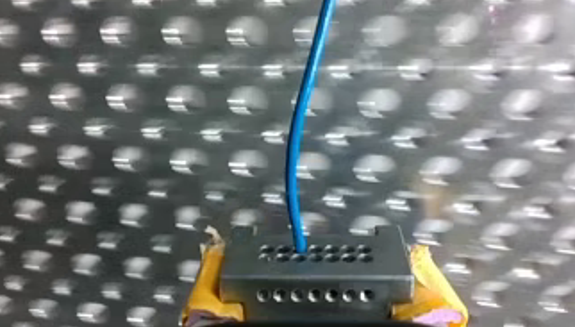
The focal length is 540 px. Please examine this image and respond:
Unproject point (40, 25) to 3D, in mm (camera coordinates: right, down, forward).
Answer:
(-76, -42, 172)

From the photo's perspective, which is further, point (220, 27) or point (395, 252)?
point (220, 27)

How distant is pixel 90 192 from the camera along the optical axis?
18.6cm

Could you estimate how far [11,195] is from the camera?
7.59 inches

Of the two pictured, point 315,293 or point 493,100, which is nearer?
point 315,293

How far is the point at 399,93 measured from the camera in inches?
6.09

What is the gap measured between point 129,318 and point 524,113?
0.15m

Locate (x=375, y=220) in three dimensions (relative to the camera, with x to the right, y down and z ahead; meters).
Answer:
(0.028, 0.018, 0.167)

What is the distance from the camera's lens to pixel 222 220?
0.18 meters

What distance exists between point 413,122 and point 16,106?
128 mm

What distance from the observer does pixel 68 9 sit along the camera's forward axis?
0.554 feet

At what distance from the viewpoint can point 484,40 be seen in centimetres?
14.6

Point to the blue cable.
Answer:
[295,138]

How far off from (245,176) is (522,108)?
3.32 inches

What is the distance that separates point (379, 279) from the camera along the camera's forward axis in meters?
0.11

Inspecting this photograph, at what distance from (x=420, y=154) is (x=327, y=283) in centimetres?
6.4

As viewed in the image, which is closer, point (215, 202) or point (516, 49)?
point (516, 49)

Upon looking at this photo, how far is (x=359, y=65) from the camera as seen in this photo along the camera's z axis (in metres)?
0.15
